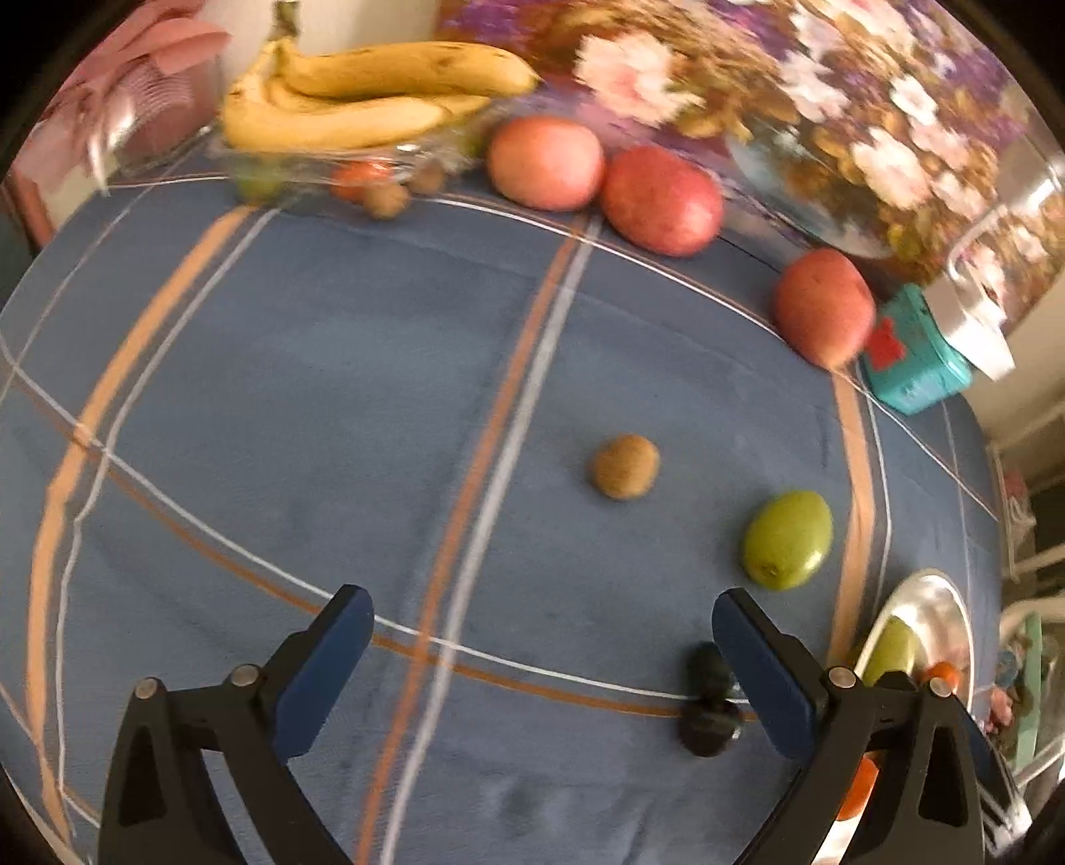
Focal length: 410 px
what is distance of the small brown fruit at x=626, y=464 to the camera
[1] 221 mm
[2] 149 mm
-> 2
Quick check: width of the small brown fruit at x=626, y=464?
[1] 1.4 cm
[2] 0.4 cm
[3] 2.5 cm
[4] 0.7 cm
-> 3
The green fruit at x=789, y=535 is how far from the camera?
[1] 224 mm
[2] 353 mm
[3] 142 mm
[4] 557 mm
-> 3
